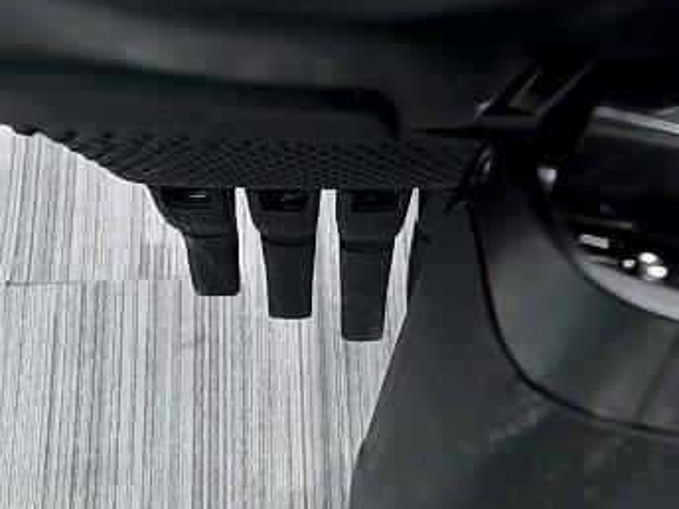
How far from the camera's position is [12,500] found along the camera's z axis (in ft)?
1.70

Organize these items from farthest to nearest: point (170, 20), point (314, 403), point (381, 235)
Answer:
1. point (314, 403)
2. point (381, 235)
3. point (170, 20)

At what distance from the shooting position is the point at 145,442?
0.53 meters

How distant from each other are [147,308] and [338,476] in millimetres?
240

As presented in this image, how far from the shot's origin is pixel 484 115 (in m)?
0.06

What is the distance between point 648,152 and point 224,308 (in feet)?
1.76

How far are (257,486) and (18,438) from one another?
8.73 inches

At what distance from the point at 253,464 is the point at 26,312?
263mm

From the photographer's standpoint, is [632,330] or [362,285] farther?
[362,285]

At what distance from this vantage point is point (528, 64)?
0.06 m

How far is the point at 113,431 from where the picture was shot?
53.7cm

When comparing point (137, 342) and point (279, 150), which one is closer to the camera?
point (279, 150)

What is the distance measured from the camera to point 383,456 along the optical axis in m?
0.08

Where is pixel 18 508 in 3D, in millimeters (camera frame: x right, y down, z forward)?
(-281, 223, 516)

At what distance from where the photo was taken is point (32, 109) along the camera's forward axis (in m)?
0.06

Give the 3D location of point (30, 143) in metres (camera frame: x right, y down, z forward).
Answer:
(-0.321, -0.115, 0.632)

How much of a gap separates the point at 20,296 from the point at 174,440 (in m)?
0.21

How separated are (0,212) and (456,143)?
644 millimetres

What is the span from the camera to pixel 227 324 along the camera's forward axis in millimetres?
567

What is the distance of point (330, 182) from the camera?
0.09 metres

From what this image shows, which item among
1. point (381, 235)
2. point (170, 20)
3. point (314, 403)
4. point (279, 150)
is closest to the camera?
point (170, 20)

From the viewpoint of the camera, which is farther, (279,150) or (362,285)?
(362,285)

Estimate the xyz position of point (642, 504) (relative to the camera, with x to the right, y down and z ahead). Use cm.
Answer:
(3.1, 2.5, 5.9)
